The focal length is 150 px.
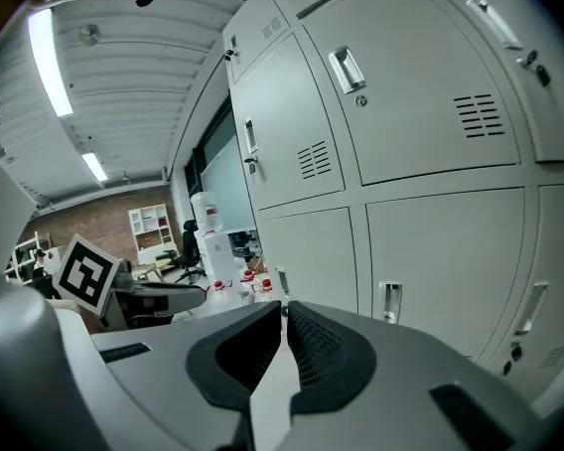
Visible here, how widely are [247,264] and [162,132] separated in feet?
9.49

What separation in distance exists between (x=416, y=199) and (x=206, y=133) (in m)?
3.12

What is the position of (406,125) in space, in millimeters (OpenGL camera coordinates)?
(183, 149, -158)

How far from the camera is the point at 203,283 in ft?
7.86

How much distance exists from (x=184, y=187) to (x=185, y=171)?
1.363 feet

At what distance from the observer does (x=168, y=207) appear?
3.45 metres

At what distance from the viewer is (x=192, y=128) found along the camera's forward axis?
2097 mm

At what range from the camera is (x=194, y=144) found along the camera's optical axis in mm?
2574

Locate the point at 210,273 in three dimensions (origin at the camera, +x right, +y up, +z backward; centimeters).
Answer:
(-81.0, -53.8, -155.1)

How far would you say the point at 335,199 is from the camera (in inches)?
10.68

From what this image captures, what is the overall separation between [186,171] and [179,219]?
48.17 inches

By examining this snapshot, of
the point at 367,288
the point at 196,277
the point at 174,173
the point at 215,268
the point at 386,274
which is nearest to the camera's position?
the point at 386,274

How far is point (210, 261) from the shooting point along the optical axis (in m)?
1.45

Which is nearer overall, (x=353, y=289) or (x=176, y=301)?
(x=176, y=301)

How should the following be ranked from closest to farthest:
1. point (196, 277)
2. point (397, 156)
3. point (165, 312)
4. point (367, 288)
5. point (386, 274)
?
point (165, 312) → point (397, 156) → point (386, 274) → point (367, 288) → point (196, 277)

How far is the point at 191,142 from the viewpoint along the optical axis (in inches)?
97.93

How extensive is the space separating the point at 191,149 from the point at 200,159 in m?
0.32

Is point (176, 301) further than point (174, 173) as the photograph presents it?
No

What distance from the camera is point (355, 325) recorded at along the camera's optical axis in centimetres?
6.7

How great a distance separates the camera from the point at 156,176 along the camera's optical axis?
329.0cm

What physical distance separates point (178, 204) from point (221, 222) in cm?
250.7

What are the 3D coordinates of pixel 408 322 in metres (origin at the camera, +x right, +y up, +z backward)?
(0.246, -0.188, -0.206)

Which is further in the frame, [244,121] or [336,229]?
[244,121]
